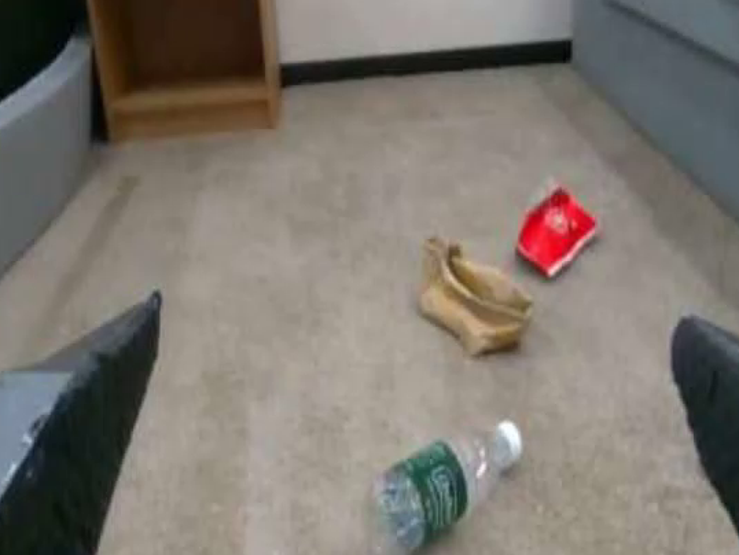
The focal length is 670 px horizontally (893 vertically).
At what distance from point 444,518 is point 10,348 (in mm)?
661

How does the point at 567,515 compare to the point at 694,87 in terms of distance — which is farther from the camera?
the point at 694,87

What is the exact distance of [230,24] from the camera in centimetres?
181.0

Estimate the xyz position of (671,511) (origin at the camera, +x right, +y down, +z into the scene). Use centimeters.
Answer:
(29.3, 17.1, 63.9)

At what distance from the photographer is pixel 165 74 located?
5.901 ft

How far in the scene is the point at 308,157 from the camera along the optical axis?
1.463 meters

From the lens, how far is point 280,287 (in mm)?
1027

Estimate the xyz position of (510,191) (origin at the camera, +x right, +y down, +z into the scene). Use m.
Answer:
(0.263, -0.118, 1.259)

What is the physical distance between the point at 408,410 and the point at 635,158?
0.808 metres

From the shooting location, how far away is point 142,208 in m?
1.292

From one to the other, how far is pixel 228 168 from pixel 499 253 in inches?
25.03

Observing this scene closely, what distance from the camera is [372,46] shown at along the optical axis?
190.3 centimetres

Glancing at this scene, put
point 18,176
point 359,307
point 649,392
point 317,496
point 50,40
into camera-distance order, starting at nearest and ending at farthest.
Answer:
point 317,496
point 649,392
point 359,307
point 18,176
point 50,40

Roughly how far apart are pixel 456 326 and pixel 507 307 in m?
0.070

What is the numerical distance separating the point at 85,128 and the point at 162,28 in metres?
0.459

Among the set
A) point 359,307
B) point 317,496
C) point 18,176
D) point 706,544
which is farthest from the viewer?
point 18,176

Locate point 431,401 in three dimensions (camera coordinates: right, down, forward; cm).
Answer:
(7.5, 11.1, 79.2)

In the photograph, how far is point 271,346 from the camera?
35.44 inches

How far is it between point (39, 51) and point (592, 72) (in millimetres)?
1296

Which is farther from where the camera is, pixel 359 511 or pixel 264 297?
pixel 264 297

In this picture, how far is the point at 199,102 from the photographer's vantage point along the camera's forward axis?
1604mm

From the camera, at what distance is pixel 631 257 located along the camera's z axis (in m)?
1.033

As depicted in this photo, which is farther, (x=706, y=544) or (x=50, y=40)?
(x=50, y=40)
